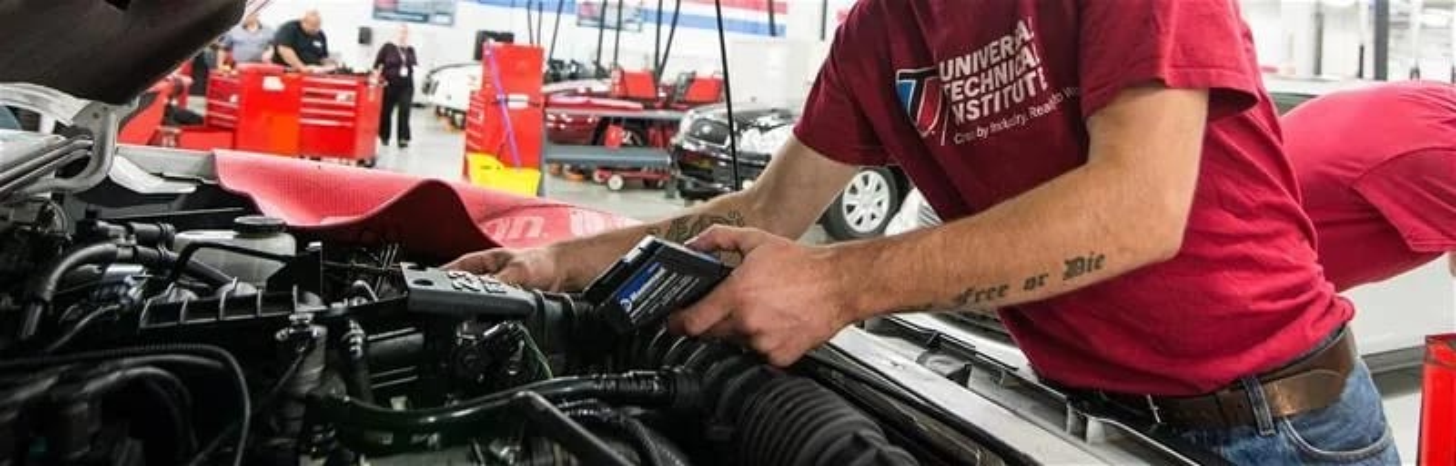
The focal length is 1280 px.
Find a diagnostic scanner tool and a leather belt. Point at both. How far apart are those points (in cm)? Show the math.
Diagnostic scanner tool: at (654, 283), depth ≈ 105.7 cm
Leather belt: at (1234, 399), depth ≈ 123.1 cm
Gap in the image plane ≈ 56.0 cm
Depth gap = 123.1 - 105.7 = 17.4 cm
Total distance = √(gap in the image plane² + depth gap²) = √(56.0² + 17.4²) = 58.6 cm
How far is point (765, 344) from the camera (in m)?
1.08
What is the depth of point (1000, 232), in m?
1.05
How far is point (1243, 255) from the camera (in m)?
1.18
